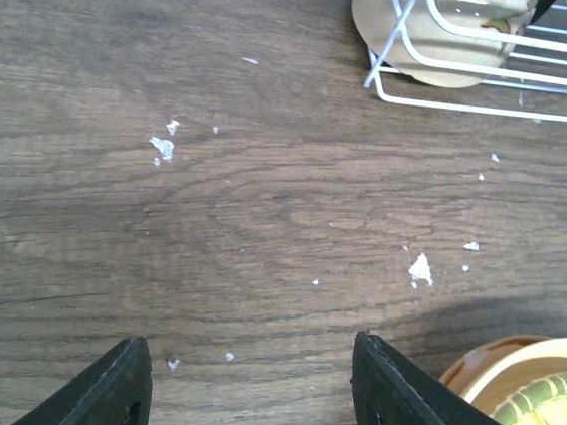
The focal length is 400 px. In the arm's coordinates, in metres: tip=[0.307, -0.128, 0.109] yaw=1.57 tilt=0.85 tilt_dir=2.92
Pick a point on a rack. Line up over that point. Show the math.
Rack: at (545, 77)
Going straight down, the gripper lands at: (202, 369)
Offset right in the picture ~ 0.236 m
Offset up in the picture ~ 0.192 m
Picture right, in the arm's axes = (cos(yaw), sin(yaw)) = (cos(1.57), sin(1.57)) = (0.001, 1.000)
Picture up, in the arm's axes = (-sin(yaw), cos(yaw)) = (-1.000, 0.001)
Move = offset right * picture right + offset up * picture up = 0.236 * (0.001, 1.000) + 0.192 * (-1.000, 0.001) = (-0.192, 0.236) m
Goal = tip + move = (0.307, -0.128) + (-0.192, 0.236) = (0.115, 0.108) m
Distance to move = sqrt((-0.192)**2 + 0.236**2) = 0.304 m
Lined up before moving (within 0.02 m)? 0.304 >= 0.02, so no
